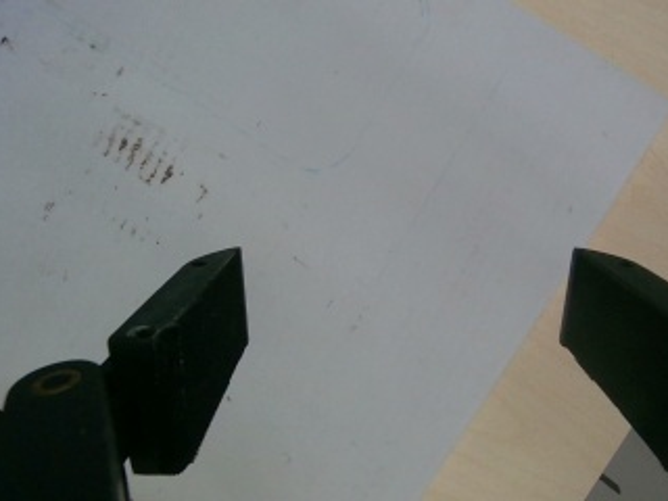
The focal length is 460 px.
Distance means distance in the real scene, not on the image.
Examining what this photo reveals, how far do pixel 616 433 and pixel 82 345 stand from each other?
442 millimetres

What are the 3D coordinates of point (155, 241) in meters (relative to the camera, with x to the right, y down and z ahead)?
(-0.144, -0.008, 0.377)

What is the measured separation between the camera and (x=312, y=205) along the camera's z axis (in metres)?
0.365

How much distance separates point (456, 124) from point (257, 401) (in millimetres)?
273

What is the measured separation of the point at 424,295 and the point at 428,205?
71mm

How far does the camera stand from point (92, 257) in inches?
15.06

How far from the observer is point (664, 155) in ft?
1.149

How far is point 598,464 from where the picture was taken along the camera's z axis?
1.163ft

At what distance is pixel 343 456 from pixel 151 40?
1.221ft

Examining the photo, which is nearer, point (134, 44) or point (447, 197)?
point (447, 197)

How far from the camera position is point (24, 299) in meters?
0.388

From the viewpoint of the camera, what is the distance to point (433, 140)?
1.170 ft

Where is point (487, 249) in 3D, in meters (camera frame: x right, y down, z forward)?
(0.121, -0.001, 0.352)

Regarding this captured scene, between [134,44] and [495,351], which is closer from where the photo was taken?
[495,351]

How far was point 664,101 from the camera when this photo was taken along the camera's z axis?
0.343 metres

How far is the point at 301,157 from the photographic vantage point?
0.366 m

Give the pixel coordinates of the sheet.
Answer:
[360, 188]
